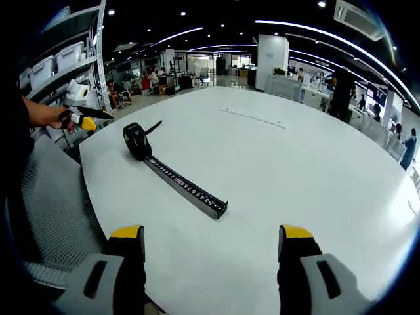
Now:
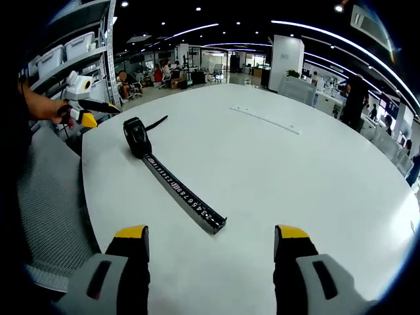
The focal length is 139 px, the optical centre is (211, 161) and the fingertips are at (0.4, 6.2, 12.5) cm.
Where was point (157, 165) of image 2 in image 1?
[159, 164]
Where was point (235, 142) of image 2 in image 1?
[229, 140]
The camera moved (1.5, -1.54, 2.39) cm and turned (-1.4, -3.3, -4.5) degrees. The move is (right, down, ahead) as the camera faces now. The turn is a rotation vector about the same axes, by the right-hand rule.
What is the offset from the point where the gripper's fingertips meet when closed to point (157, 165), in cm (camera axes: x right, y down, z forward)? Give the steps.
In image 1: (159, 164)
Lens distortion: small
Without the rotation = (159, 164) rotated by (1.4, 3.3, 4.5) degrees = (168, 157)
Shift in x = 168 − 157 = 11 px
Pixels from centre = 168 − 211 = -43 px
Depth = (focal length × move right − pixels from centre × move ahead) ÷ shift = (139 × 1.5 − (-43) × 2.39) ÷ 11 = (208.5 − (-102.77)) ÷ 11 = 311.27 ÷ 11 = 28.3 cm
Right of the camera ≈ -11.7 cm
Down from the camera ≈ 0.7 cm
From the fingertips = (right, down, depth) − fingertips = (-11.7, 0.7, 28.3) − (0.4, 6.2, 12.5) = (-12.1, -5.5, 15.8) cm
Would closing now pinch that exact spot? no
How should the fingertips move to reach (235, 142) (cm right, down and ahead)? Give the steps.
In image 1: (229, 140)
Lens distortion: small
Without the rotation = (229, 140) rotated by (1.4, 3.3, 4.5) degrees = (239, 138)
Shift in x = 239 − 235 = 4 px, too small to triangulate
Depth by eye ≈ 35.3 cm
Right of the camera ≈ 6.0 cm
Down from the camera ≈ -5.1 cm
From the fingertips = (right, down, depth) − fingertips = (6.0, -5.1, 35.3) − (0.4, 6.2, 12.5) = (5.6, -11.3, 22.8) cm
Would closing now pinch that exact spot? no
